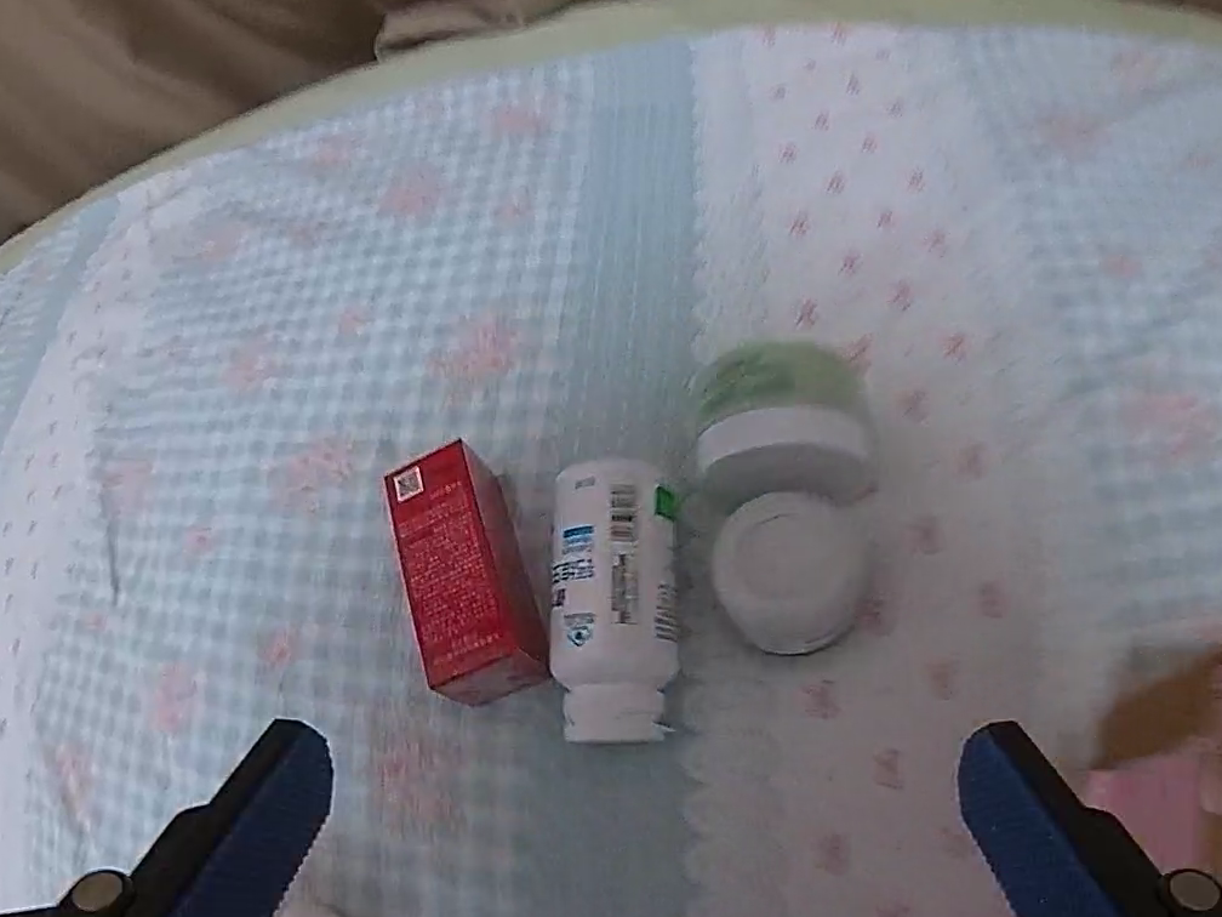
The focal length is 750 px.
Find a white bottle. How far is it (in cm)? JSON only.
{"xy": [614, 613], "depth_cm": 26.1}
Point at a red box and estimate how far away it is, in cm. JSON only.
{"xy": [462, 588], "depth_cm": 28.3}
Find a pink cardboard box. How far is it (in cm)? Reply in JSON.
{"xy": [1187, 698], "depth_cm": 16.6}
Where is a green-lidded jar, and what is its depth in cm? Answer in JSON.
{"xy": [781, 419], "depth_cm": 25.0}
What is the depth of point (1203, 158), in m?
0.315
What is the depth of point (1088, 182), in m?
0.325
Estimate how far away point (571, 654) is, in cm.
26.1
